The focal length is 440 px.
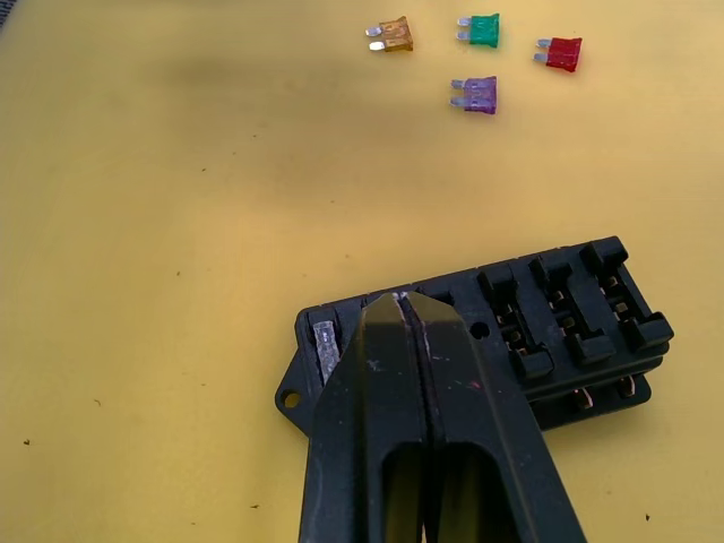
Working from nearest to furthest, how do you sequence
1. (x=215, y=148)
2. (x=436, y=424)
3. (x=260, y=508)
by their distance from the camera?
(x=436, y=424) < (x=260, y=508) < (x=215, y=148)

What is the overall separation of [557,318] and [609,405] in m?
0.032

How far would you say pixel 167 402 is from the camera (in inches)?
5.02

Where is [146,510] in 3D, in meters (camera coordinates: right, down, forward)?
(-0.057, 0.064, 0.115)

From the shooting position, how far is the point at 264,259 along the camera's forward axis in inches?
5.94

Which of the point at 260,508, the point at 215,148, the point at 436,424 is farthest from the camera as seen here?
the point at 215,148

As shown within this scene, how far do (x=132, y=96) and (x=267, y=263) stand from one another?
0.098 meters

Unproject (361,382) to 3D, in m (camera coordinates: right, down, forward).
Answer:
(0.000, 0.017, 0.066)

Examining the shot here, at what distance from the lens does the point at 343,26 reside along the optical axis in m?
0.206

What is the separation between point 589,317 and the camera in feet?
0.382

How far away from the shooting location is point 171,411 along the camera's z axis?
12.7 cm

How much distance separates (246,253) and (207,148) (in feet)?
0.167

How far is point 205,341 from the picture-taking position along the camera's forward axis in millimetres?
136

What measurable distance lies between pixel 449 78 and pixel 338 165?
0.219 ft

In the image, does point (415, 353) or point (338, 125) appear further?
point (338, 125)

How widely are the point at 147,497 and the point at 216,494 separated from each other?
18 mm

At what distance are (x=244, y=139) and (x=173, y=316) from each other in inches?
2.99

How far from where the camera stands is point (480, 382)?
0.066 metres

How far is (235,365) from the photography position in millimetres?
133

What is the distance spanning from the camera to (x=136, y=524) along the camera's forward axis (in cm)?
11.3

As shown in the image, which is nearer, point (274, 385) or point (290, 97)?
point (274, 385)

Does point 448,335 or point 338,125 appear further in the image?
point 338,125

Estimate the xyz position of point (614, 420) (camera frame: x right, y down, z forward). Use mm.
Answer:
(77, 46, 133)
